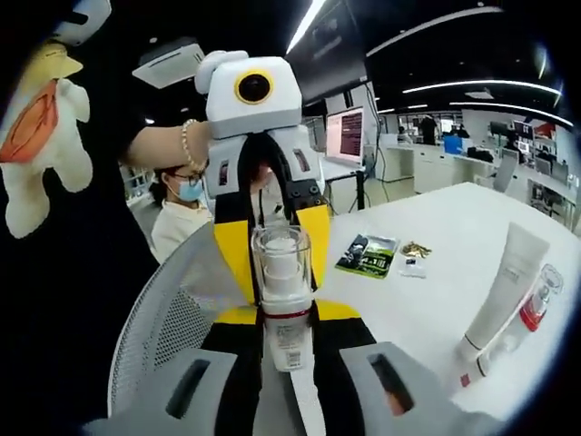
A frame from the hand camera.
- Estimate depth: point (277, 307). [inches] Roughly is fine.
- Approximately 3 in
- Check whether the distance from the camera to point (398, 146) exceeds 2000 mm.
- Yes
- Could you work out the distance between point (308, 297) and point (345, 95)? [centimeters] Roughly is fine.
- Approximately 88 cm
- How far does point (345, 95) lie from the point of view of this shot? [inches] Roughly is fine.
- Approximately 27 in
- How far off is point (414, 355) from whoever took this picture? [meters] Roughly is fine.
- Approximately 0.17 m
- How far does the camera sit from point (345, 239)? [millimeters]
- Approximately 489 mm
